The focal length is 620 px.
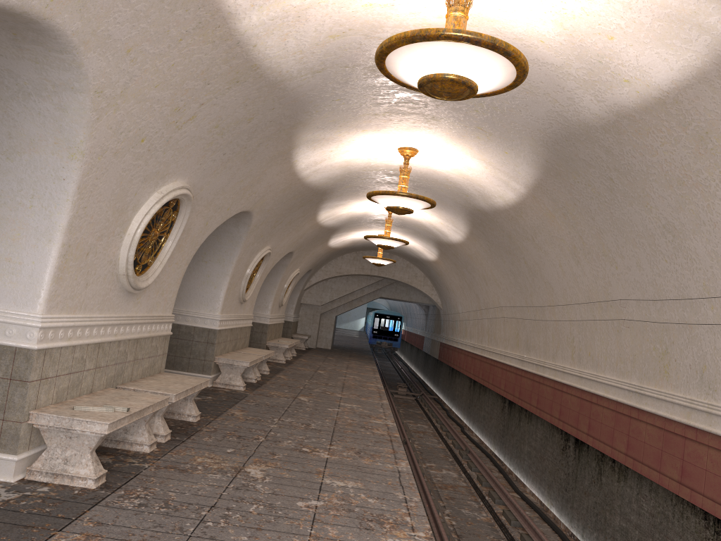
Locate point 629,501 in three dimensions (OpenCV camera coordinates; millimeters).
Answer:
(3057, 2633, 7107)

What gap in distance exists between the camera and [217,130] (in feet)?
19.7

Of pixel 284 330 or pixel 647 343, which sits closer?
pixel 647 343

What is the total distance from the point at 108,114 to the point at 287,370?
1109cm

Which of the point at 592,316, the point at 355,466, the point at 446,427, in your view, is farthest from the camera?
the point at 446,427

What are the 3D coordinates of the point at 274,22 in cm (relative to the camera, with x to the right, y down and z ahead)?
(-64, -186, 471)

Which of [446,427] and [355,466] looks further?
[446,427]

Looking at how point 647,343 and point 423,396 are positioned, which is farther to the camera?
point 423,396

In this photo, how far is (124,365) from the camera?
256 inches

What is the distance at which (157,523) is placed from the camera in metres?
4.16

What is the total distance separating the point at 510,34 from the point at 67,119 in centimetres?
340

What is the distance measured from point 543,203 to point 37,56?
20.8 feet

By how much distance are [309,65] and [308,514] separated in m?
3.84

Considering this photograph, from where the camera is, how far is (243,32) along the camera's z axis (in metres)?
4.64

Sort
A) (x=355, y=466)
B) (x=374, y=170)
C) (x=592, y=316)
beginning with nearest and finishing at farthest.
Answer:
(x=355, y=466) → (x=592, y=316) → (x=374, y=170)

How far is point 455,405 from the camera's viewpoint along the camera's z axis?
1934 cm

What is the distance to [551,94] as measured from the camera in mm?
5750

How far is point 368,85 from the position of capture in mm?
6491

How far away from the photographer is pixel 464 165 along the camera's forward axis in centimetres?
903

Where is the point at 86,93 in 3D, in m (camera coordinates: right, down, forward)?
(-1.75, -1.14, 4.00)

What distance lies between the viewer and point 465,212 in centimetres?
1158

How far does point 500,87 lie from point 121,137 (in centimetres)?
280

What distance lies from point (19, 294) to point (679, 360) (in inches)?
234
